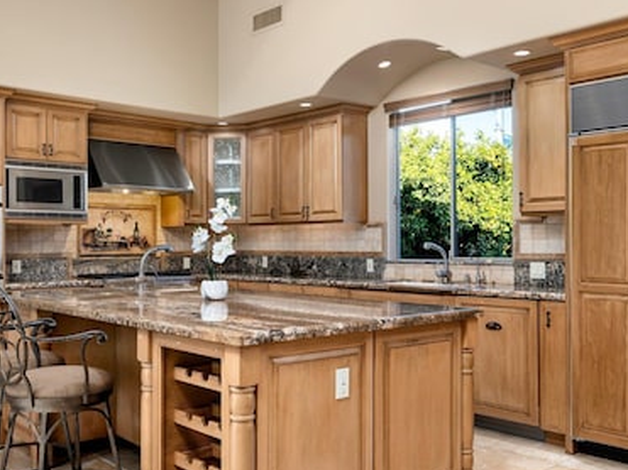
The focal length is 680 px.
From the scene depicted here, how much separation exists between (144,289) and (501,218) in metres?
2.78

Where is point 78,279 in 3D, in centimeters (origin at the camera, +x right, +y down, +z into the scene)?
(-214, 41, 613)

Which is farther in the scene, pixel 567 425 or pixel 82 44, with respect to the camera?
pixel 82 44

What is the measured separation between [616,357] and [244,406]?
8.02ft

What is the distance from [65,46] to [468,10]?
3.25m

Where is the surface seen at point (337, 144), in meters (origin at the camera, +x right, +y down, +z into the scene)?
(0.21, -0.81, 6.05)

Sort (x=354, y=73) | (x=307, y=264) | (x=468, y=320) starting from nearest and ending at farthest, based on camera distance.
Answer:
(x=468, y=320) < (x=354, y=73) < (x=307, y=264)

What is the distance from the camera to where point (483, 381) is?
4.52 m

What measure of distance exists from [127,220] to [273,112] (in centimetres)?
186

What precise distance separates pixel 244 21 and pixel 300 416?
15.6 ft

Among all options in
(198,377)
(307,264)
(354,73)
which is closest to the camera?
(198,377)

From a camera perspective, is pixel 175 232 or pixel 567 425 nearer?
pixel 567 425

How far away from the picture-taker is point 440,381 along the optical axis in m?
2.99

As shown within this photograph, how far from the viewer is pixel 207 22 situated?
6.55 meters

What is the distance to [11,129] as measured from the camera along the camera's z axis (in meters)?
5.43

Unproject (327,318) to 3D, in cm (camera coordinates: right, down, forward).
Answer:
(5, 33, 267)

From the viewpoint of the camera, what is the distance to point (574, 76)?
3.96 meters

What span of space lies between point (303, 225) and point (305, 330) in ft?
14.8

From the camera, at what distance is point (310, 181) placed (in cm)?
627

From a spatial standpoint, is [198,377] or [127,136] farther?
[127,136]

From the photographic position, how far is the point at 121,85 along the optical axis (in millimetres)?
5900

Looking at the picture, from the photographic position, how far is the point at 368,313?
2.85 meters

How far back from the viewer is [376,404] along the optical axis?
270 centimetres
